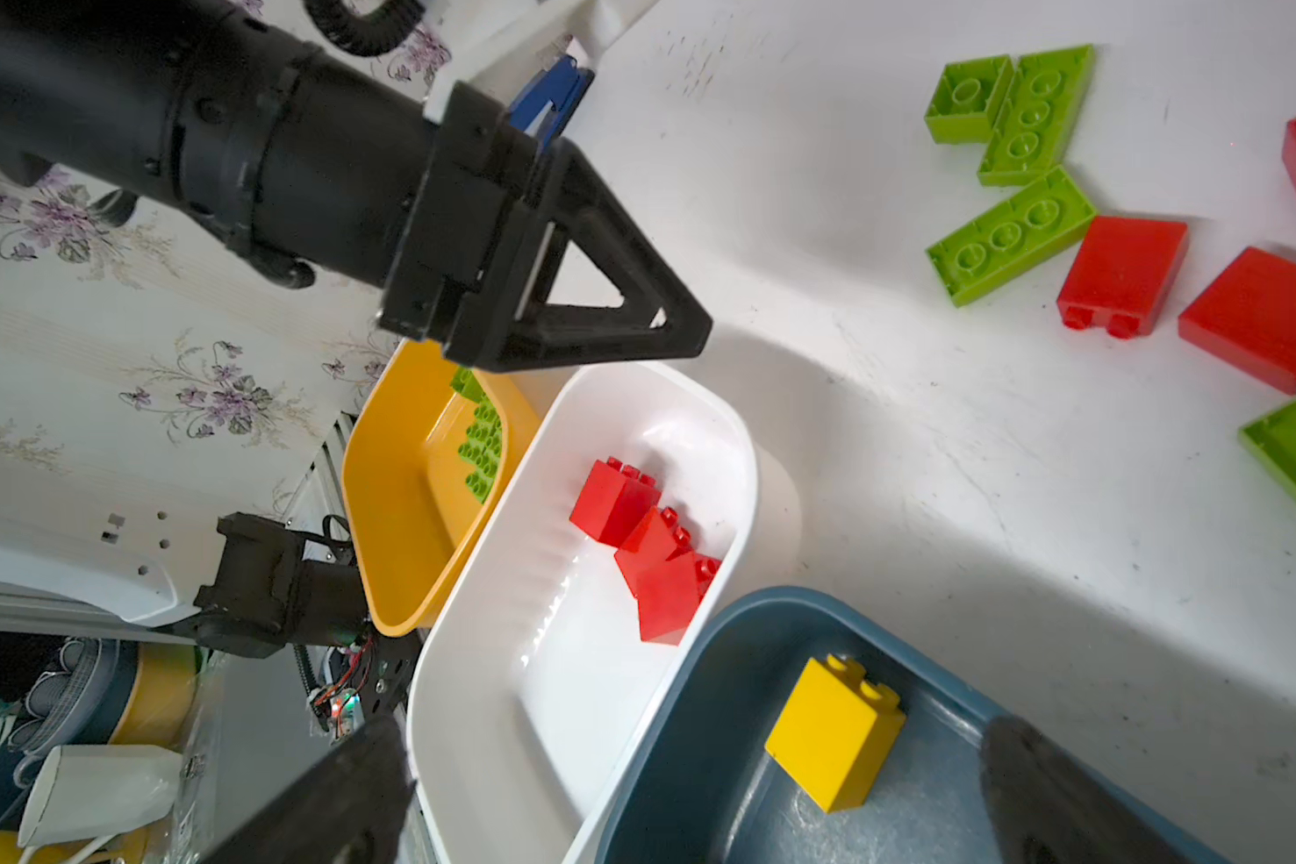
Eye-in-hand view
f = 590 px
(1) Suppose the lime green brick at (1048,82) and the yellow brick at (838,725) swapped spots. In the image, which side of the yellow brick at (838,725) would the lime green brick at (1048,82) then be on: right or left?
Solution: left
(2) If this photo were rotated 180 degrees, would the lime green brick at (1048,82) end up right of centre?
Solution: no
